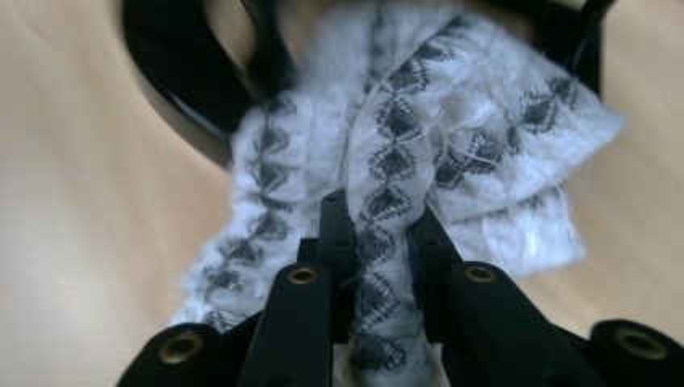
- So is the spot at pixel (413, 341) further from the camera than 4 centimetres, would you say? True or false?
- true
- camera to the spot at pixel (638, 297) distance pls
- 14.3 centimetres
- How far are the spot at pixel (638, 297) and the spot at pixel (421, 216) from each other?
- 12.3 centimetres
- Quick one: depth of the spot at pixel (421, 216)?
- 8.6 centimetres
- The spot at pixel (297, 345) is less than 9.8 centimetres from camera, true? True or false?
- true
